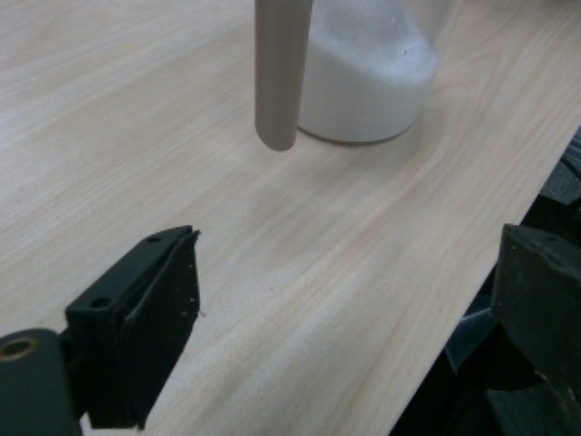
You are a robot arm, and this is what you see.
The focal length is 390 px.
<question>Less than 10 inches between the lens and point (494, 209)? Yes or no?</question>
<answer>yes</answer>
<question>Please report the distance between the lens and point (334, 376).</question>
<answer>12.5 centimeters</answer>
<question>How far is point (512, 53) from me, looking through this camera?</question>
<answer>23.5 centimeters</answer>
